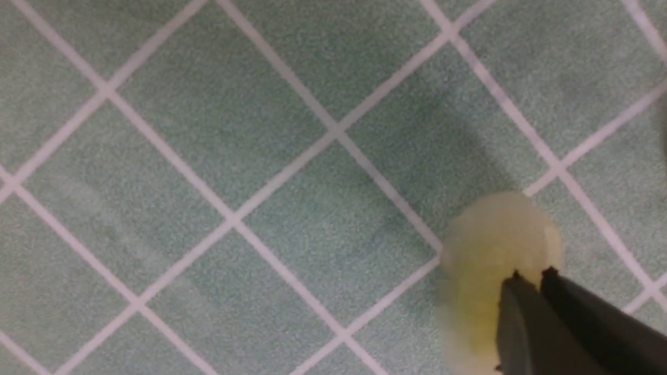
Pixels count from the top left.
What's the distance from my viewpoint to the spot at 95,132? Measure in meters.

0.140 meters

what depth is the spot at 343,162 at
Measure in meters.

0.140 meters

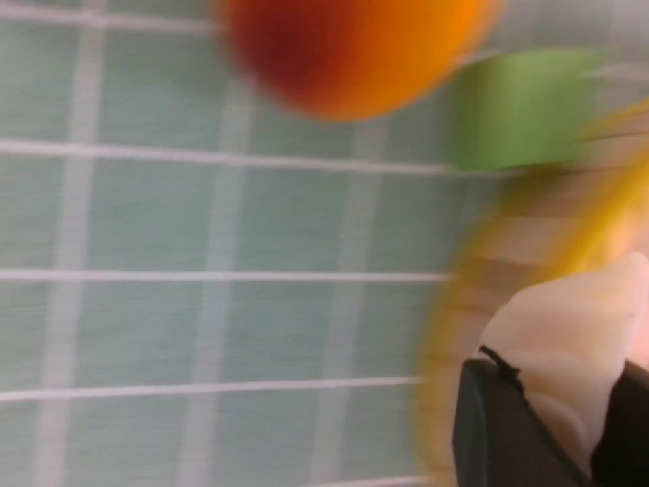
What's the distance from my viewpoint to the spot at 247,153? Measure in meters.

0.214 meters

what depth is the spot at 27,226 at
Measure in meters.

0.196 meters

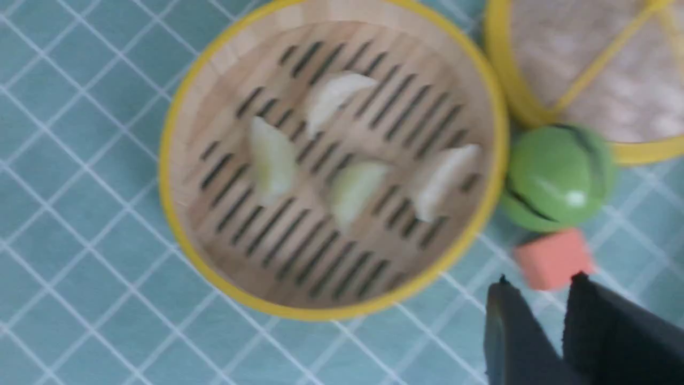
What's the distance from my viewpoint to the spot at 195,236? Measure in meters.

0.331 meters

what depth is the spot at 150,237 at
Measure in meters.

0.374 meters

